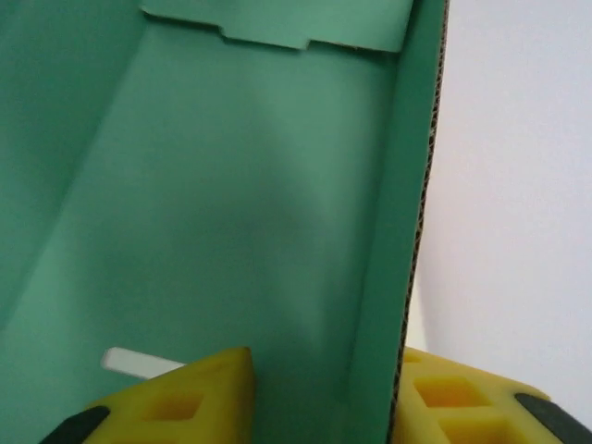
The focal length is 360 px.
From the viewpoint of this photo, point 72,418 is 6.2 cm away.
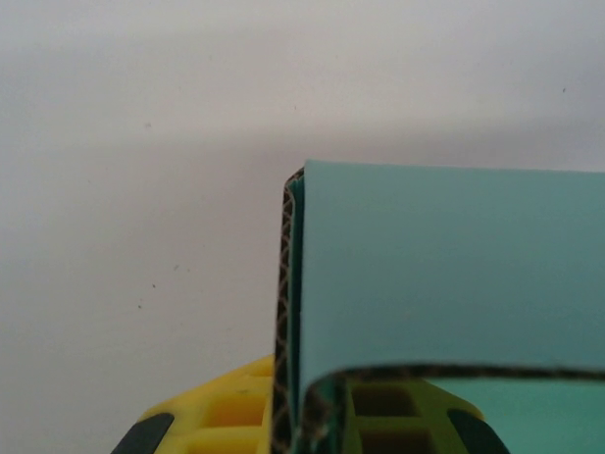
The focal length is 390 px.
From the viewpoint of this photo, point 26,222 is 14.5 cm away.
